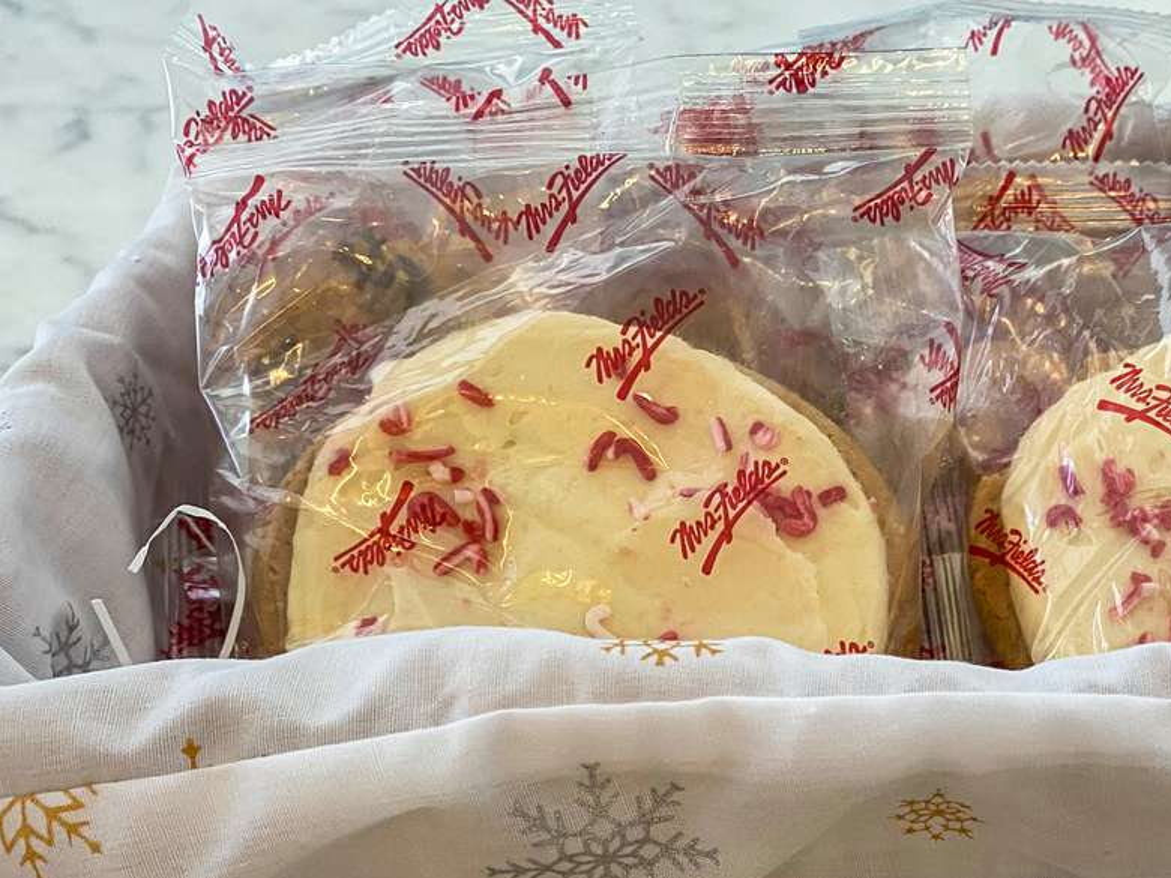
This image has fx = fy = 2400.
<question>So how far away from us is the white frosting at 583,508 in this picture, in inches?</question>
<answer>12.4 in</answer>
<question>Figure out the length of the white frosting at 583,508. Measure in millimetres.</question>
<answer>75 mm</answer>
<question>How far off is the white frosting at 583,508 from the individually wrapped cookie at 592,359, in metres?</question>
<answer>0.023 m</answer>
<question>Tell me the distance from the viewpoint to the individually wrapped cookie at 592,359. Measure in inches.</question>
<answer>12.7 in</answer>
